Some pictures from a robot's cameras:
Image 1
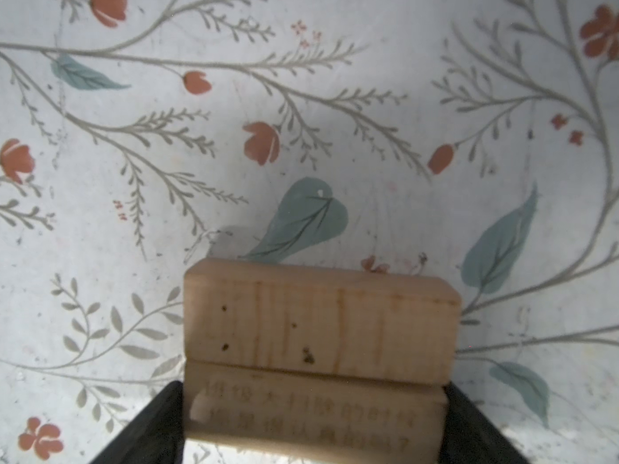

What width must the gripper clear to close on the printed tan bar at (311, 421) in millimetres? 23 millimeters
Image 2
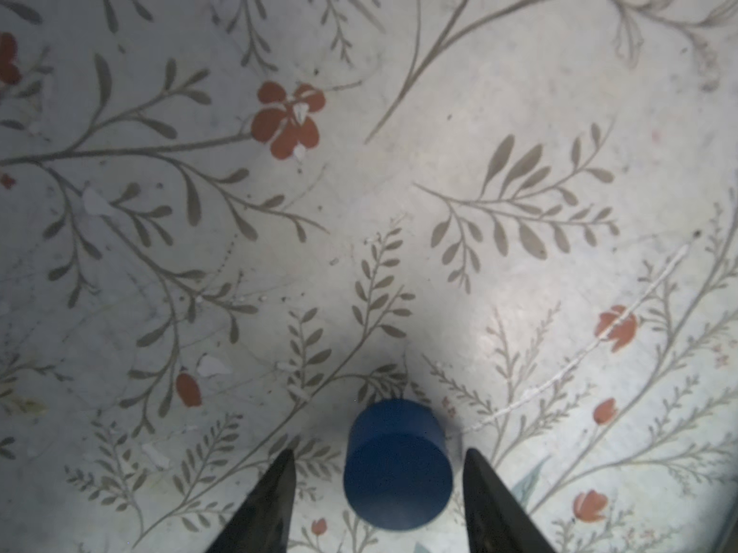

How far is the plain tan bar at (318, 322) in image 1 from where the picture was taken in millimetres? 81 millimeters
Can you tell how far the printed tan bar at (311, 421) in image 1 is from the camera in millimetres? 84 millimeters
